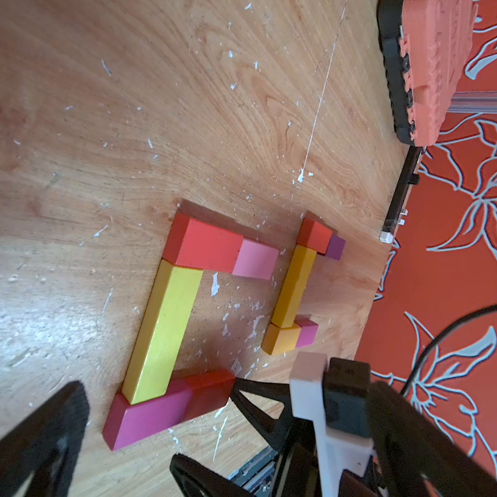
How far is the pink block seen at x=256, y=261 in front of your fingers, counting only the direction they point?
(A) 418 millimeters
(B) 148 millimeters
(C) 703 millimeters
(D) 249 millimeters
(B)
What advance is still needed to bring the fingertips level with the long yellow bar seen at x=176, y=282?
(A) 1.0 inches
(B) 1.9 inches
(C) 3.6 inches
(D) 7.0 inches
(C)
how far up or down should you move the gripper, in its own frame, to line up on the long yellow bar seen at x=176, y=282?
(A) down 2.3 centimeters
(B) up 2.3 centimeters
(A)
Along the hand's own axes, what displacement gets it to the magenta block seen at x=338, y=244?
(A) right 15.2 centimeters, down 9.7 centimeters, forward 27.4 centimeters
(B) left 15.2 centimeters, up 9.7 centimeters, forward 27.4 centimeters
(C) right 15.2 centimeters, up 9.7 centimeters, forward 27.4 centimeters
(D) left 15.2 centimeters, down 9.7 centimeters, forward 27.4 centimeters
(A)
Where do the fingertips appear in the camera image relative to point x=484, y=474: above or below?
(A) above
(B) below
(A)
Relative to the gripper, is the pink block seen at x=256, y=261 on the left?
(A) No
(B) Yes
(A)
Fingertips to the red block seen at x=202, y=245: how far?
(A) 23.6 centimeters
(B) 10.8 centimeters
(B)
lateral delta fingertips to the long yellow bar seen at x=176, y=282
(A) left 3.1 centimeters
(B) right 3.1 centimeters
(A)
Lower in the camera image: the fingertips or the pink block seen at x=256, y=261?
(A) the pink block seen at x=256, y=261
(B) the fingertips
(B)
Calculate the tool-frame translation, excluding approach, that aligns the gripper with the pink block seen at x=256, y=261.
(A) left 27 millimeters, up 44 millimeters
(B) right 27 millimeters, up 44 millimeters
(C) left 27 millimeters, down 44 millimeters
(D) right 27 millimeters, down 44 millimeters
(D)
